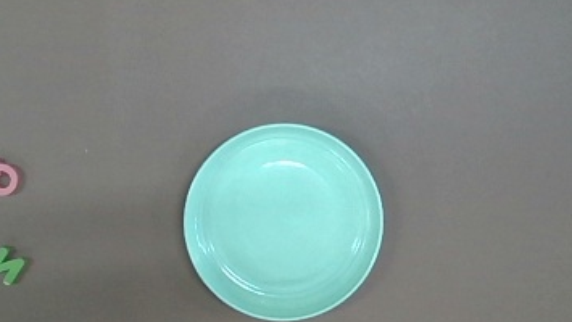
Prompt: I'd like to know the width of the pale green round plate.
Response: 198 mm

